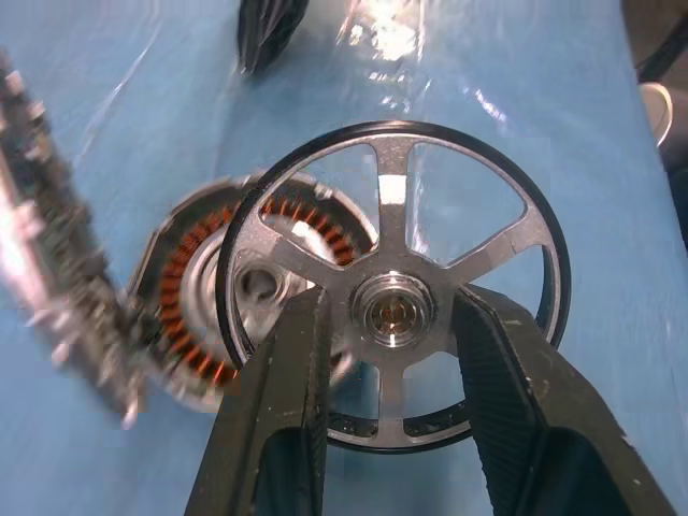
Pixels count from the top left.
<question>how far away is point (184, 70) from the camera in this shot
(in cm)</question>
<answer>Roughly 24.5 cm.</answer>
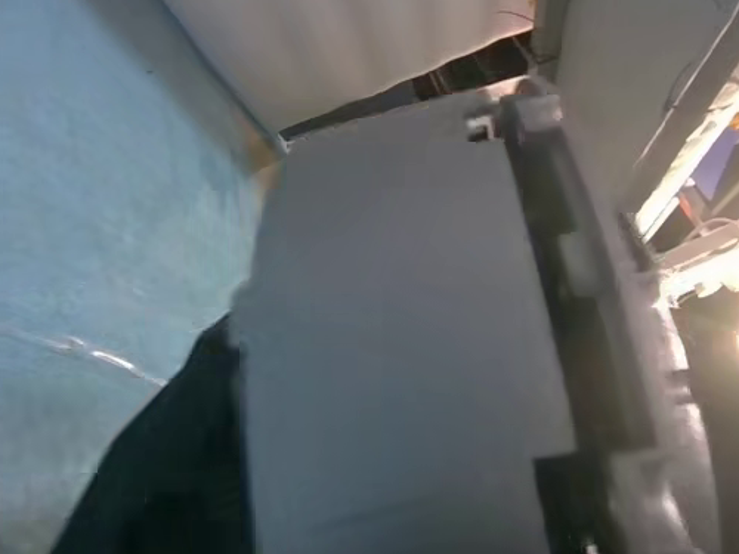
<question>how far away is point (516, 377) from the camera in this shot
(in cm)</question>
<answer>Roughly 6.1 cm.</answer>
